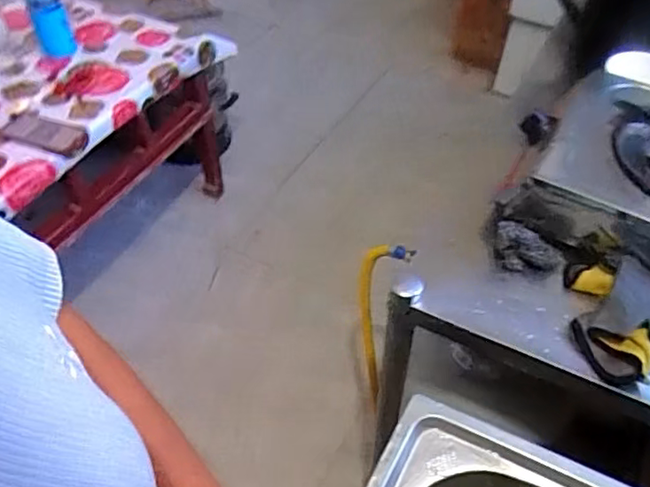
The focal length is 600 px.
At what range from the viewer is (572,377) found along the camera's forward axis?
0.636m

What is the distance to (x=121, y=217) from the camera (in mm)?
1858

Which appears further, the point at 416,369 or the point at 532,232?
the point at 416,369

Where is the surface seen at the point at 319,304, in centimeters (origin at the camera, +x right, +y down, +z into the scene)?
(-1.2, 16.6, 164.6)

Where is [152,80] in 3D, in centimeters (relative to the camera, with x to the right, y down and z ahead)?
(-40.1, -38.5, 146.3)

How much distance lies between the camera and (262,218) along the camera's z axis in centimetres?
188.6

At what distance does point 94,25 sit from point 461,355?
1370 mm

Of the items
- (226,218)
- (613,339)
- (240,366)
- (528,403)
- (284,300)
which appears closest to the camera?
(613,339)

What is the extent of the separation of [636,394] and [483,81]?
6.183 ft

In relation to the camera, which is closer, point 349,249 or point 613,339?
point 613,339

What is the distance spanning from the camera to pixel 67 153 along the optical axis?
1.305 meters

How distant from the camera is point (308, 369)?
145.6 centimetres

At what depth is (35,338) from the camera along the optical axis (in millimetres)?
283

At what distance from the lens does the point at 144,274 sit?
181.0 centimetres

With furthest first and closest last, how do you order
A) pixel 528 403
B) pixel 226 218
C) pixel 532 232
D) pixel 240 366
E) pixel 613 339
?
pixel 226 218
pixel 240 366
pixel 528 403
pixel 532 232
pixel 613 339

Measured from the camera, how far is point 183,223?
1.894 m

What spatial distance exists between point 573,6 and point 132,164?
1.041 meters

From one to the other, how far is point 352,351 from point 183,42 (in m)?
0.858

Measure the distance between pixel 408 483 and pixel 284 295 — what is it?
1.170m

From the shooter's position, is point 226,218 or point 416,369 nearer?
point 416,369

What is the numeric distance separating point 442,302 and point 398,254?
1.003ft

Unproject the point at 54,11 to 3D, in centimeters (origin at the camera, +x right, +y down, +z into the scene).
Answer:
(-67.3, -58.1, 158.5)

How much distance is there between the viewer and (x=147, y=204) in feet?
6.187
